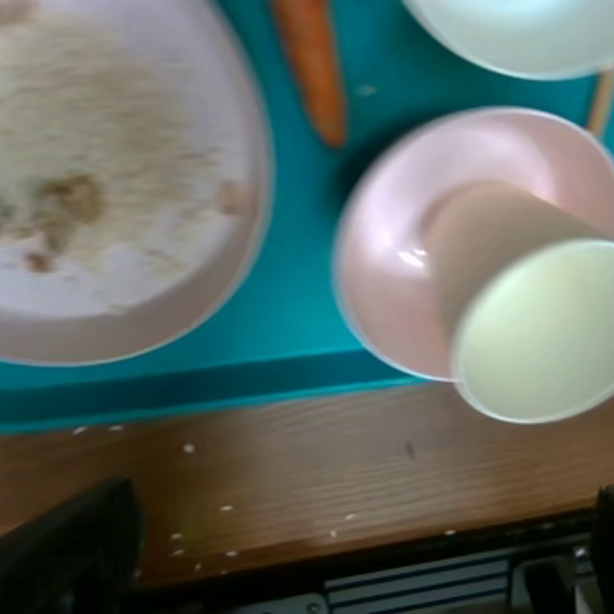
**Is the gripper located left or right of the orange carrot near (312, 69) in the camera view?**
right

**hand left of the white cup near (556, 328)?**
Yes.

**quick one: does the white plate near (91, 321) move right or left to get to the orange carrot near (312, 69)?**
right

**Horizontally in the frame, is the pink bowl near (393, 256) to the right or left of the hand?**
right

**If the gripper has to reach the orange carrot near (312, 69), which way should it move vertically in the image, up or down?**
up

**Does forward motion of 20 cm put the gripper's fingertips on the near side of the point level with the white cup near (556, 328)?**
No.

